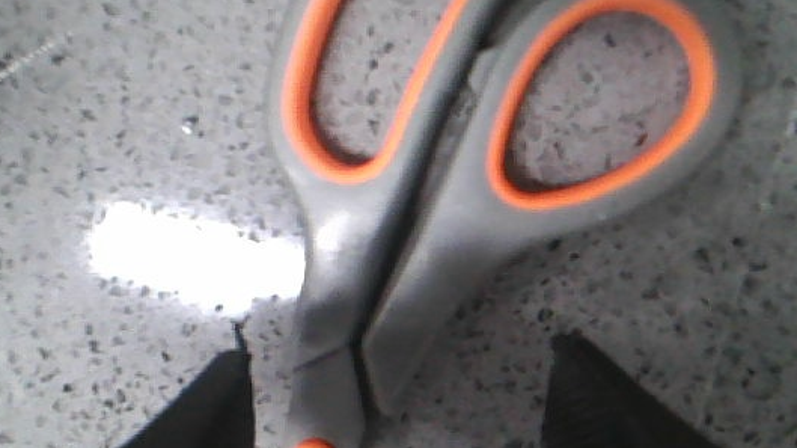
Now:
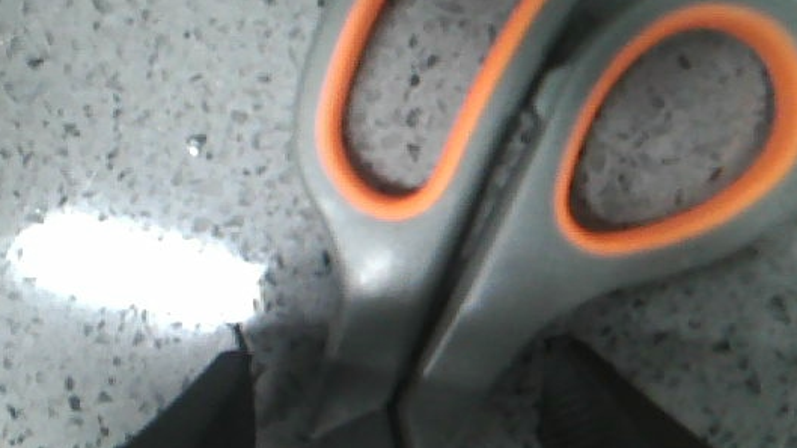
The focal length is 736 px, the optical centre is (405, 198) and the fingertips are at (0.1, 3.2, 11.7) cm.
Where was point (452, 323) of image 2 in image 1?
[402, 273]
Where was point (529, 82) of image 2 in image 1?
[465, 62]
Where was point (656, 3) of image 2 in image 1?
out of view
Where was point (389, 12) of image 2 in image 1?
[349, 6]
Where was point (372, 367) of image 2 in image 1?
[336, 313]
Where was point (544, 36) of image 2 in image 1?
[475, 21]
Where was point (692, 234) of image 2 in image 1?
[609, 192]
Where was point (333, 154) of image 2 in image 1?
[297, 128]
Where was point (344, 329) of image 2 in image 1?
[312, 280]
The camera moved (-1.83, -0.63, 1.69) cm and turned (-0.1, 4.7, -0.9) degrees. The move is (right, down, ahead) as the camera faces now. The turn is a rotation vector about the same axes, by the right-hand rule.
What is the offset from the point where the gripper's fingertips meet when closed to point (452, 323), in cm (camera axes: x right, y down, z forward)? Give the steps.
Match in image 1: (402, 273)
Lens distortion: small
Corrected for the turn = (402, 273) rotated by (0.1, -4.7, 0.9) degrees = (340, 271)
Disparity in x = 340 - 452 = -112 px
Pixels from centre = 340 - 405 = -65 px
Depth = (focal length * move right - pixels from centre * move ahead) / disparity = (736 * (-1.83) - (-65) * 1.69) / (-112) = (-1346.88 - (-109.85)) / (-112) = -1237.03 / (-112) = 11.0 cm
Right of the camera = (x - centre x) * depth / focal length = (452 - 405) * 11.0 / 736 = 0.7 cm
Down from the camera = (y - centre y) * depth / focal length = (323 - 198) * 11.0 / 736 = 1.9 cm
From the fingertips = (right, down, depth) - fingertips = (0.7, 1.9, 11.0) - (0.1, 3.2, 11.7) = (0.6, -1.3, -0.7) cm
Between the fingers? maybe
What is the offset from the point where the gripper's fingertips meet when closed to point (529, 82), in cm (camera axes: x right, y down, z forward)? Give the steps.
Match in image 1: (465, 62)
Lens distortion: small
Corrected for the turn = (465, 62) rotated by (0.1, -4.7, 0.9) degrees = (407, 62)
Disparity in x = 407 - 529 = -122 px
Pixels from centre = 407 - 405 = 2 px
Depth = (focal length * move right - pixels from centre * move ahead) / disparity = (736 * (-1.83) - 2 * 1.69) / (-122) = (-1346.88 - 3.38) / (-122) = -1350.26 / (-122) = 11.1 cm
Right of the camera = (x - centre x) * depth / focal length = (529 - 405) * 11.1 / 736 = 1.9 cm
Down from the camera = (y - centre y) * depth / focal length = (82 - 198) * 11.1 / 736 = -1.7 cm
From the fingertips = (right, down, depth) - fingertips = (1.9, -1.7, 11.1) - (0.1, 3.2, 11.7) = (1.8, -4.9, -0.6) cm
Between the fingers? no
